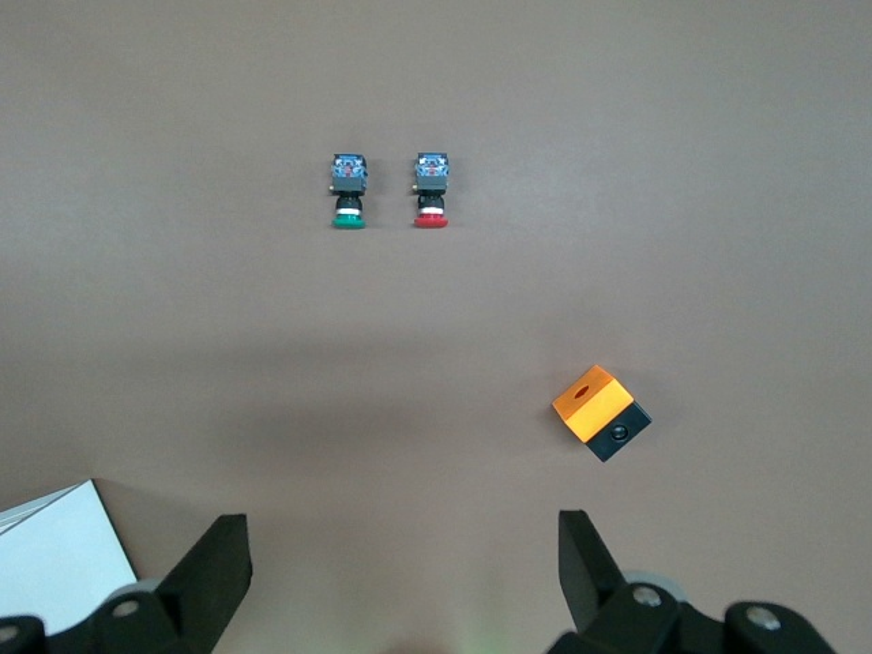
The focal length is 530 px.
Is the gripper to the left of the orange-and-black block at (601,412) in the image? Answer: Yes.
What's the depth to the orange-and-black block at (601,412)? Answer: Approximately 0.567 meters.
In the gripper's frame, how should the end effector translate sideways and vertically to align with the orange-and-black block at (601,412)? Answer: Right by 0.189 meters and down by 0.076 meters.
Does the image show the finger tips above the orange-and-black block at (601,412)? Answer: No.
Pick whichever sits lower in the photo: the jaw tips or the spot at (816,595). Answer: The spot at (816,595).
